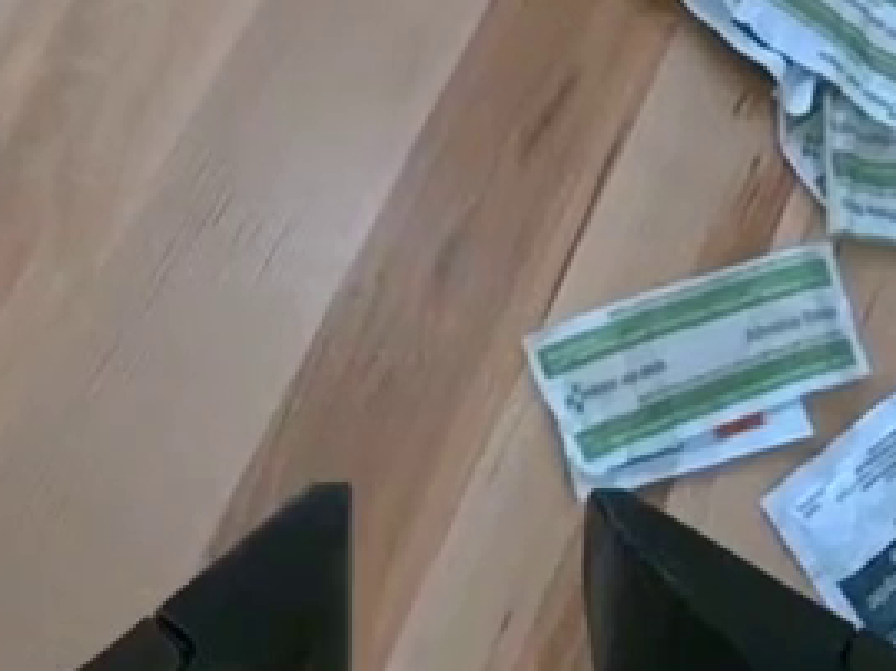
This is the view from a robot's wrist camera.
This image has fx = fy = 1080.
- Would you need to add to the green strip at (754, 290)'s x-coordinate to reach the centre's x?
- No
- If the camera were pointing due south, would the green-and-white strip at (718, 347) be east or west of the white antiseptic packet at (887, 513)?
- East
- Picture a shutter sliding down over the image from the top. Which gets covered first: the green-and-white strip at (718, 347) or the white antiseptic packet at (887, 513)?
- The green-and-white strip
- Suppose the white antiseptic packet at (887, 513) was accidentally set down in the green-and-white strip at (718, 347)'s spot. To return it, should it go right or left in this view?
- Right
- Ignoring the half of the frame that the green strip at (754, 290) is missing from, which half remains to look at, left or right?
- Right
